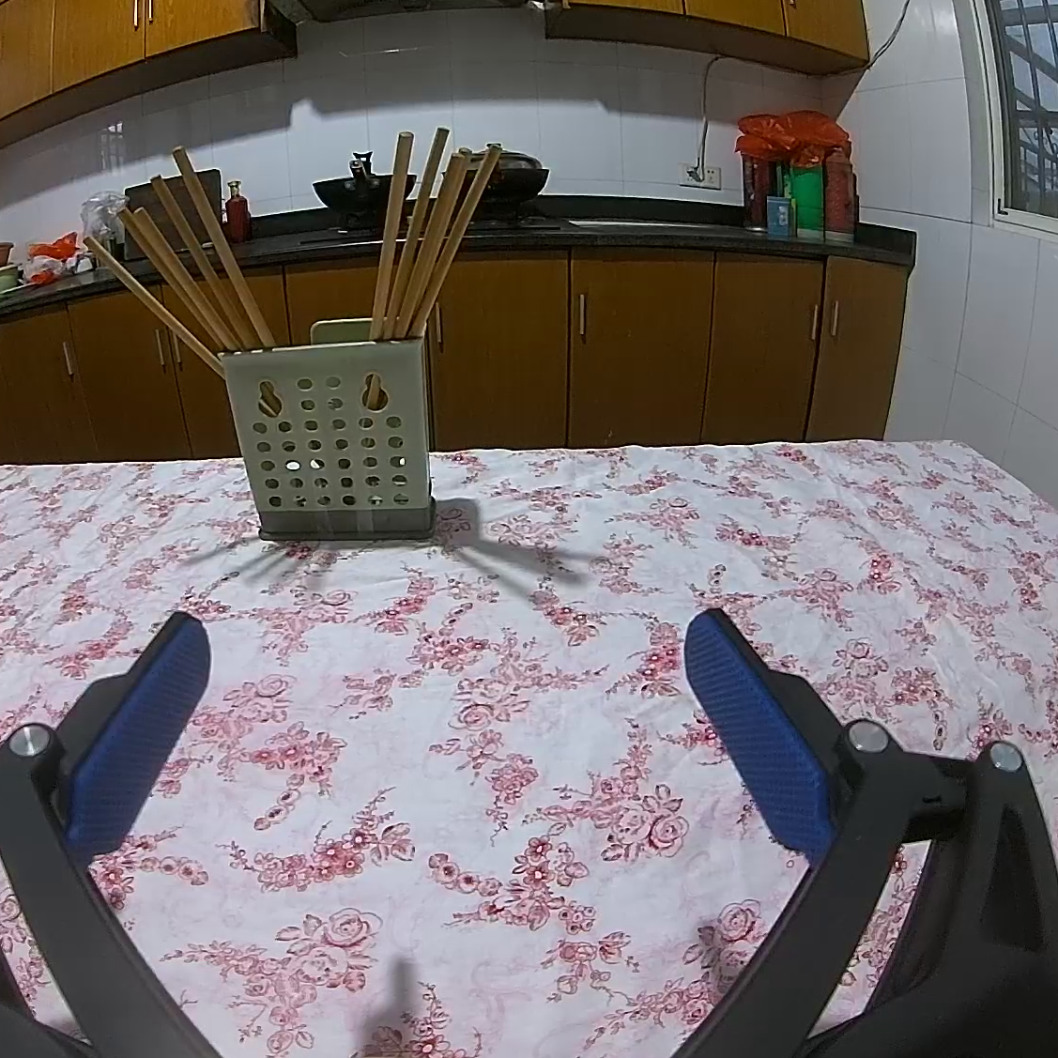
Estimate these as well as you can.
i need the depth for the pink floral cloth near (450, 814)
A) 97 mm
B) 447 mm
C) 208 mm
C) 208 mm
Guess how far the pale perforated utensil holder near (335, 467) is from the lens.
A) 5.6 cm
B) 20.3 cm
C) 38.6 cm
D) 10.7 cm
C) 38.6 cm
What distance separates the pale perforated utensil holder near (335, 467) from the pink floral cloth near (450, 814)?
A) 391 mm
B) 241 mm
B) 241 mm
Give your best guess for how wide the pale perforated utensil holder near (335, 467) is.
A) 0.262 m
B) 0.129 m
B) 0.129 m
